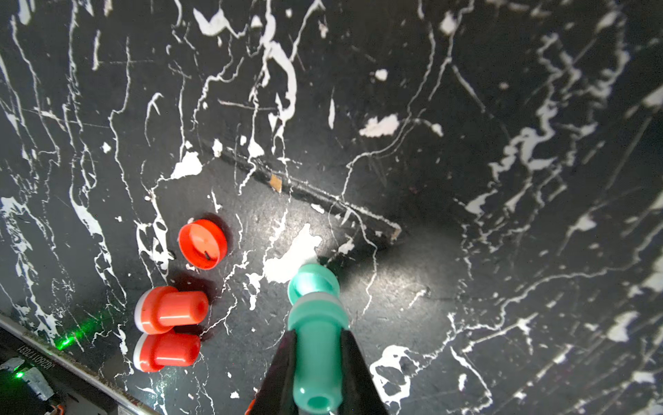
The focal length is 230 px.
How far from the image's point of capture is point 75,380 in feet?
0.777

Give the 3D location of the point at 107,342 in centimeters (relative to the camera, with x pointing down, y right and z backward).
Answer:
(10.9, -19.0, -20.4)

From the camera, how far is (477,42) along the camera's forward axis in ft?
0.253

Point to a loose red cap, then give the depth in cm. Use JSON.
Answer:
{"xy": [202, 244], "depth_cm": 13.4}

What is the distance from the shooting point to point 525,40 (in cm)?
7.4

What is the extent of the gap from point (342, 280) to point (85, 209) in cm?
17.5

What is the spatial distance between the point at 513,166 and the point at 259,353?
0.553ft

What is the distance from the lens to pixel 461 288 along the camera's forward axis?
10.5 centimetres

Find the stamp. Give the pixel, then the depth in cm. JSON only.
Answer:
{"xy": [317, 367], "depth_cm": 7.4}

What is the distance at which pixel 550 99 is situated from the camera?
77mm

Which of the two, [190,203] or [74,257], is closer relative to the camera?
[190,203]

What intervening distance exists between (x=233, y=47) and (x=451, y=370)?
17.7cm

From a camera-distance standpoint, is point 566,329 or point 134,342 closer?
point 566,329

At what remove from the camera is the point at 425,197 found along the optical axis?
9.7 cm

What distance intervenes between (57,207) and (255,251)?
0.154m

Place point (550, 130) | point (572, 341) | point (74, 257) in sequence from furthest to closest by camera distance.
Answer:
point (74, 257) > point (572, 341) > point (550, 130)

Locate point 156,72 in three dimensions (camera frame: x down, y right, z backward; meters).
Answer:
(-0.061, -0.079, -0.110)

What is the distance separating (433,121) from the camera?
87mm

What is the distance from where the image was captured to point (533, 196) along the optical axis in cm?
8.7
